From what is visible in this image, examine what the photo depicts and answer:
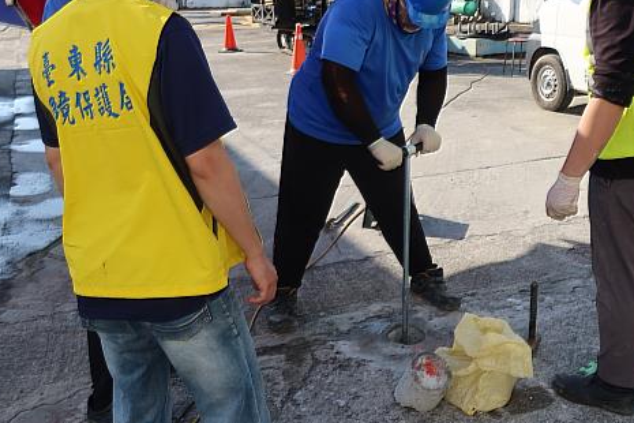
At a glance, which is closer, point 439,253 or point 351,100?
point 351,100

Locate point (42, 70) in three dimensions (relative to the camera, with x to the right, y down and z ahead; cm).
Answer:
(-70, -36, 192)

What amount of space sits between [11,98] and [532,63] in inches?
306

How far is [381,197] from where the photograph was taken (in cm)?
380

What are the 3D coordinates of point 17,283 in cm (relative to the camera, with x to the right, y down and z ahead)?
(-185, 44, 469)

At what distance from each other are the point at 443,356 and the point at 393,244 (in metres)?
0.84

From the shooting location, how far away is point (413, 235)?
3.93m

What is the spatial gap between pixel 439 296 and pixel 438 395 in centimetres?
100

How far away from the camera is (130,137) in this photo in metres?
1.82

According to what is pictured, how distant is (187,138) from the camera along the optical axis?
5.91ft

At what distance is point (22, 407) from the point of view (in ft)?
10.9

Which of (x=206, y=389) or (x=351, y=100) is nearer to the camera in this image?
(x=206, y=389)

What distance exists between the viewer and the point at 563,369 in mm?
3394

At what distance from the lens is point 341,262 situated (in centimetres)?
480

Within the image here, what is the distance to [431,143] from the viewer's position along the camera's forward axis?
376 centimetres

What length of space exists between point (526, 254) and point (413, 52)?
1.82m

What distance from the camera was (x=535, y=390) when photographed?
324 cm

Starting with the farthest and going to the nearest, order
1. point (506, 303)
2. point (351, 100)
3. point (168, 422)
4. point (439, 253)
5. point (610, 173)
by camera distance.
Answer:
1. point (439, 253)
2. point (506, 303)
3. point (351, 100)
4. point (610, 173)
5. point (168, 422)

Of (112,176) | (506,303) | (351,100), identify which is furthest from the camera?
(506,303)

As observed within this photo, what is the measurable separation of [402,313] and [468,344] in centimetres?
60

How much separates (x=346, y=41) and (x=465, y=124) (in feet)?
18.3

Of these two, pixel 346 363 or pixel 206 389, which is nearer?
pixel 206 389

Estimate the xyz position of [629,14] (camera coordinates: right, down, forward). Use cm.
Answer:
(108, -68, 251)
